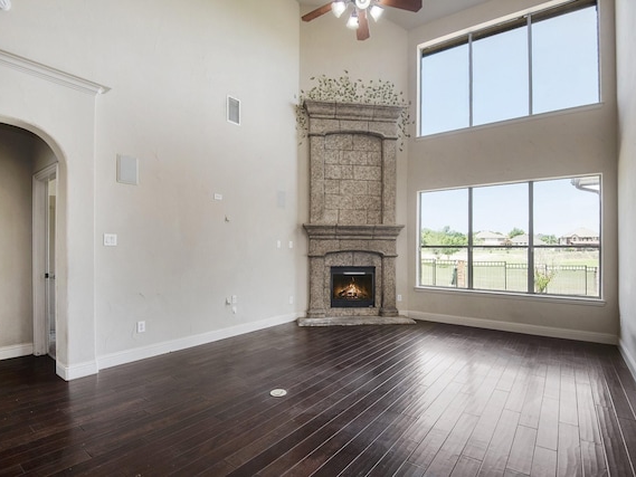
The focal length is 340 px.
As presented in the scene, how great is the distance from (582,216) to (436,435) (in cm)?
412

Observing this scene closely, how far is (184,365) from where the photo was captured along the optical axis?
3602mm

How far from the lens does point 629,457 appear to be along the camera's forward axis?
2.02 m

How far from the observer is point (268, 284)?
17.5 ft

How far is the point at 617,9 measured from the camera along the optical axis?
4.25 metres

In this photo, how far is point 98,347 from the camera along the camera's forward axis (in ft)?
11.4

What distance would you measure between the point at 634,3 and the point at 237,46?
4596 millimetres

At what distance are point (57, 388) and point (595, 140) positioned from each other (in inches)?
269

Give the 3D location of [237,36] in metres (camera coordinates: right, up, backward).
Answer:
(-1.16, 2.91, -4.89)

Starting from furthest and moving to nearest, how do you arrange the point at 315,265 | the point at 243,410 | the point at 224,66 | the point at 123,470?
the point at 315,265, the point at 224,66, the point at 243,410, the point at 123,470

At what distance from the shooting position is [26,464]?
1.99 m

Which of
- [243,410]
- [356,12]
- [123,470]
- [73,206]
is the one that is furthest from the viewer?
[356,12]

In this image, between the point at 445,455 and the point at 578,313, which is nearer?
the point at 445,455

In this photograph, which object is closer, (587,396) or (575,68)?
(587,396)

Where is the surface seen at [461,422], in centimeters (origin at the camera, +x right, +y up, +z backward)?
(104, -133, -242)

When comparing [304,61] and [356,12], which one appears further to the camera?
[304,61]

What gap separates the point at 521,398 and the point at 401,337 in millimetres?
1959

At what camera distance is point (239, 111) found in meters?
4.92

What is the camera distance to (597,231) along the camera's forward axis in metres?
4.56

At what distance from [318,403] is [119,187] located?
2998 millimetres

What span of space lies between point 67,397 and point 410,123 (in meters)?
5.96

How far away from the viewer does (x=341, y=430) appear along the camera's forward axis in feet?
7.62

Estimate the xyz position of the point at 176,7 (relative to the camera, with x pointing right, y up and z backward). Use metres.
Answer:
(-1.72, 2.82, -4.15)
